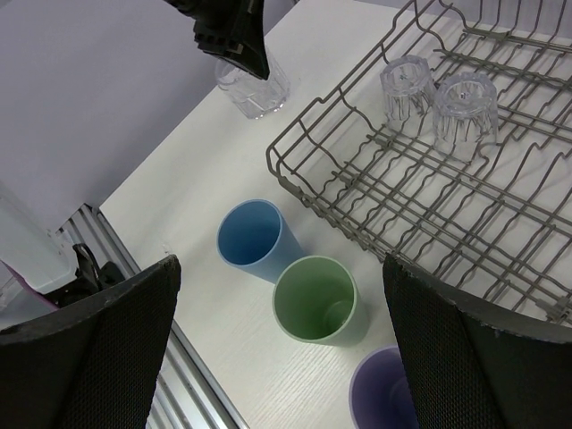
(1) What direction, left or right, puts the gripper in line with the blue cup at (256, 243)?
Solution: left
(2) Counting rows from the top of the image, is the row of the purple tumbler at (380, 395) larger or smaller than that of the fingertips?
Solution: larger
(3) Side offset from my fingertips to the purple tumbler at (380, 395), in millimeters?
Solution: 99 right
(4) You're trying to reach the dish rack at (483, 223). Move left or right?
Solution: right
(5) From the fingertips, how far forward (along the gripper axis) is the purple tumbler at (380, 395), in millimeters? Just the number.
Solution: 8
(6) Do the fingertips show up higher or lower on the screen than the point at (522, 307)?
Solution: higher
